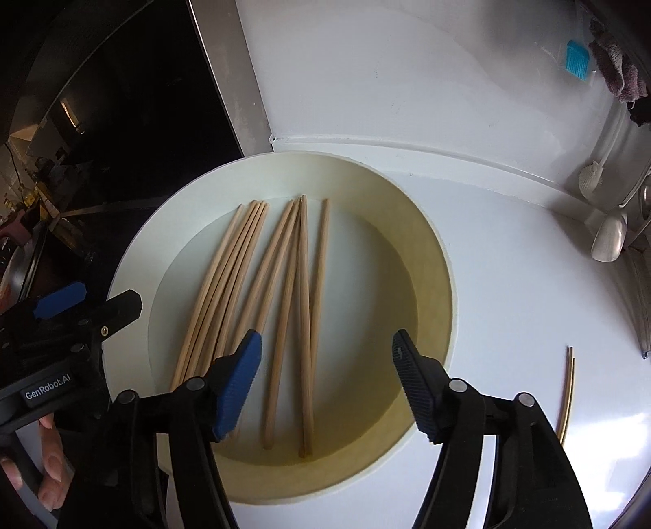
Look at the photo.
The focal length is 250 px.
- When you look at this photo, can you tell me which of the two, the spot at (145, 158) or the white round bowl seen at (134, 260), is positioned farther away from the camera that took it?
= spot at (145, 158)
- Checking: how far is the spot at (309, 459) from my camera right now in centimeters? No need to be exact. Number only.
= 14
- For my depth test, please say which of the spot at (319, 251) and the spot at (411, 385) is the farther object.
= spot at (319, 251)
- What depth does the camera see the spot at (171, 378) at in centimeters? No need to be exact. Number only.
= 18
- How far does the camera sit from the spot at (474, 304) in centimeters? No need to be exact. Number only.
= 21
- Estimate the camera's range to the spot at (292, 206). Measure in centimeters. No need to be exact. Number only.
= 25
- Find the distance between the white round bowl seen at (134, 260) and the spot at (171, 378). Measure in centimeters. No need to be exact. Number only.
= 12
